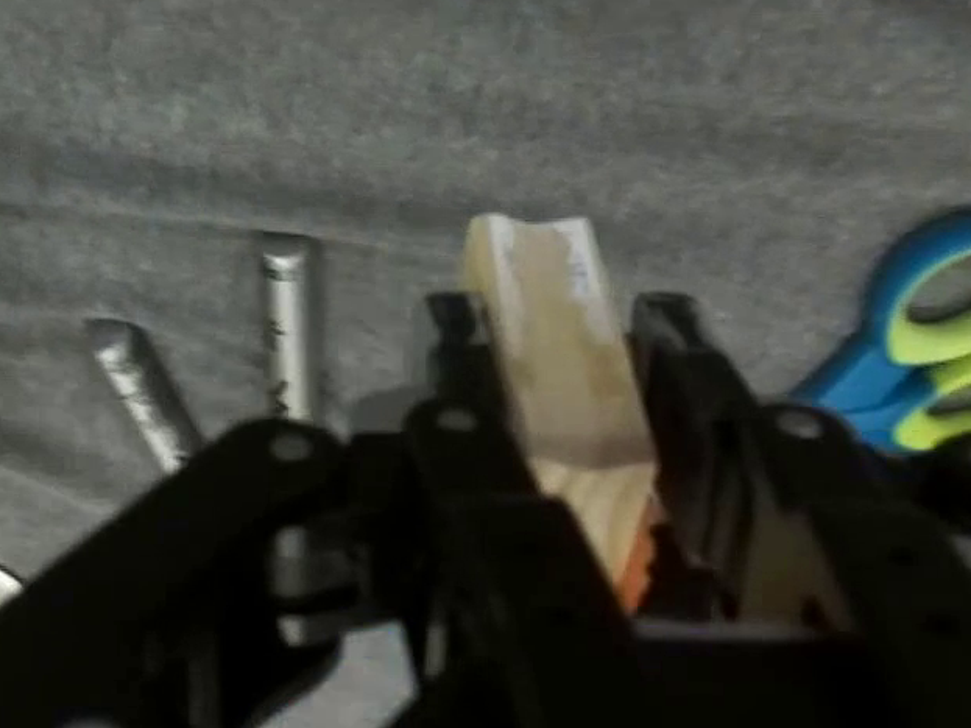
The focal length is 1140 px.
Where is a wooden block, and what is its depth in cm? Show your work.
Pixel: (532, 265)
Edges: (518, 222), (629, 566)
Apparent size = sqrt((629 - 518)**2 + (566 - 222)**2) = 361 px
Actual size ~ 5.1 cm
Depth = focal length * actual size / apparent size = 1140 * 5.1 / 361 = 16.1 cm
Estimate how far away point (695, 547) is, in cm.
14.7
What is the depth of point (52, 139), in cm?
29.1
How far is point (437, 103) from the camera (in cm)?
28.1
